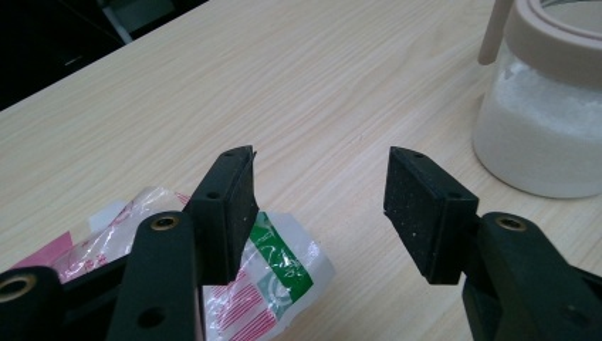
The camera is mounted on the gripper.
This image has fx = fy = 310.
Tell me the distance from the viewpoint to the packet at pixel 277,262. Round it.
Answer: 14 cm.
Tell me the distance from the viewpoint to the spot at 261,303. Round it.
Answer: 13 cm.
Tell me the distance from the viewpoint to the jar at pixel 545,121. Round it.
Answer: 14 cm.
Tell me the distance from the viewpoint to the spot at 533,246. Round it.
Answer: 6 cm.
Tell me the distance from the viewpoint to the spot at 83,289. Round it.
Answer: 7 cm.
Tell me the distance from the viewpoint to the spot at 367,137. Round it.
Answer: 23 cm.
